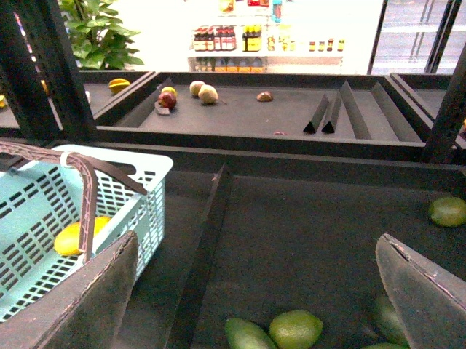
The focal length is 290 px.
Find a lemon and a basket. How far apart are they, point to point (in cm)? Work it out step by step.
Lemon: at (295, 330), depth ≈ 42.5 cm
Basket: at (42, 199), depth ≈ 58.0 cm
Gap across the image ≈ 51.0 cm
Depth gap = 58.0 − 42.5 = 15.5 cm
Distance = √(gap across the image² + depth gap²) = √(51.0² + 15.5²) = 53.3 cm
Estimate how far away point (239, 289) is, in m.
0.545
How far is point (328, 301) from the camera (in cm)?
51.1
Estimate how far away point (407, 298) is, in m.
0.084
